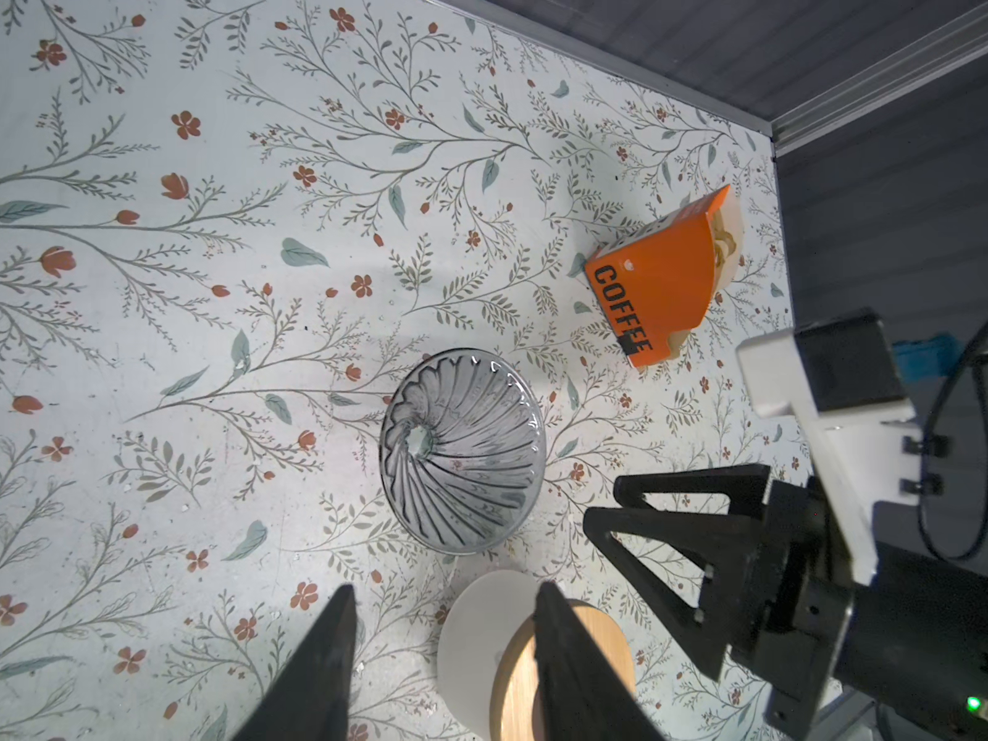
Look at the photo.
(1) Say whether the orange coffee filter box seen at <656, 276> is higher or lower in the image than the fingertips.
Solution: Higher
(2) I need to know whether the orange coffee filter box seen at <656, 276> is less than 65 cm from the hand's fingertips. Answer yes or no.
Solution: Yes
